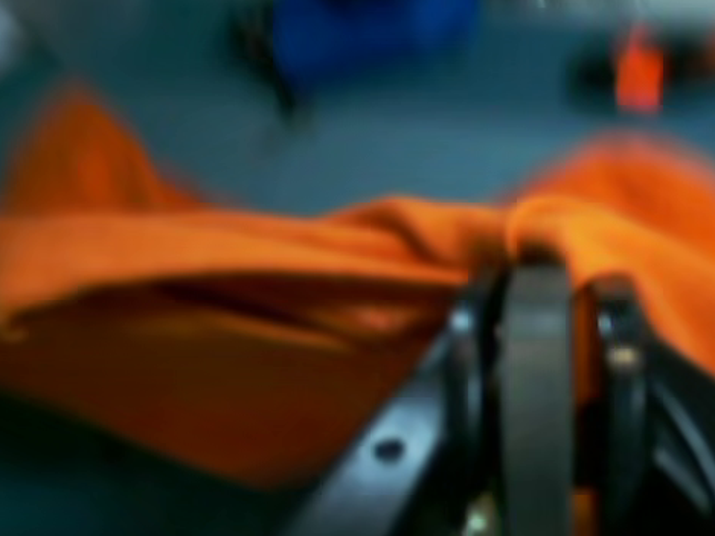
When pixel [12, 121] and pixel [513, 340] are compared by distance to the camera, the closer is pixel [513, 340].
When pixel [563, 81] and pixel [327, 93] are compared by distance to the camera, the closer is pixel [563, 81].
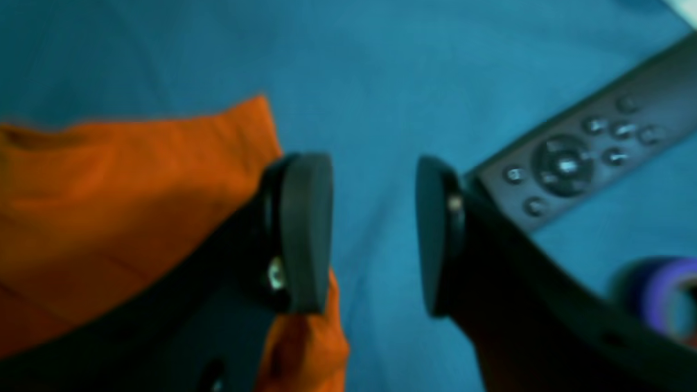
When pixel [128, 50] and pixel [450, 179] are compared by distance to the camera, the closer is pixel [450, 179].
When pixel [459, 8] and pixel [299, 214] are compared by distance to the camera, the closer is pixel [299, 214].
